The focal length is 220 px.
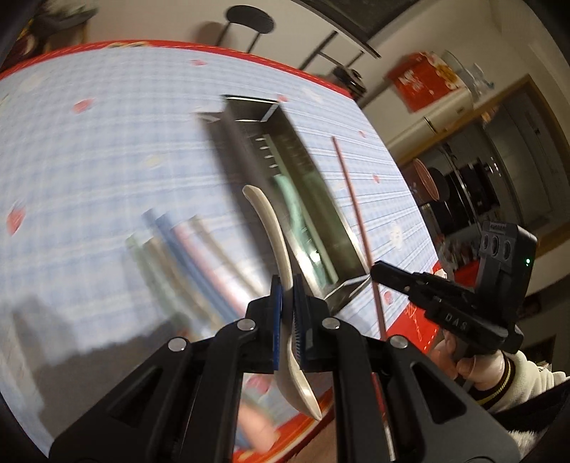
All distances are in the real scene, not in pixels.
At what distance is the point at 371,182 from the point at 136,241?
441 mm

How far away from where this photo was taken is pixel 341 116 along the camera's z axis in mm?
511

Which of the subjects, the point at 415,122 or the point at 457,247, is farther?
the point at 457,247

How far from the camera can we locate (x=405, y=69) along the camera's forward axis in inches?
51.46

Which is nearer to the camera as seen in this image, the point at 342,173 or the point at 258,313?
the point at 258,313

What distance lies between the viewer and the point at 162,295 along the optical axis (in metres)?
0.159

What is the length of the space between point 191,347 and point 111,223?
155 mm

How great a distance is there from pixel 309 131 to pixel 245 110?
5.88 inches

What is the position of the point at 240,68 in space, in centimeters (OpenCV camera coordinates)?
(-9.1, -32.4, 35.3)

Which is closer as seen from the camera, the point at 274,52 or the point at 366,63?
the point at 274,52

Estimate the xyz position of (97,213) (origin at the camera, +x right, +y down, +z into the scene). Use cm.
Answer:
(-17.0, -1.4, 14.5)

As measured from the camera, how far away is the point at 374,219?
393 mm

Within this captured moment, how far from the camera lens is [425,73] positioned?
118.7 centimetres

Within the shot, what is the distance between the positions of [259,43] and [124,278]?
1390mm

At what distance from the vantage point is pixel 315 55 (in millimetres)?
1157

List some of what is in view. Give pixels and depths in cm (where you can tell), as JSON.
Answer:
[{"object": "pink chopstick", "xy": [360, 221], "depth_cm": 36.1}, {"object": "long metal tray", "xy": [321, 199], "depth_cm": 28.1}, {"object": "cream spoon", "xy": [274, 228]}]

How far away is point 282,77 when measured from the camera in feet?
1.412

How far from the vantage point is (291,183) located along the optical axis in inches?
11.62
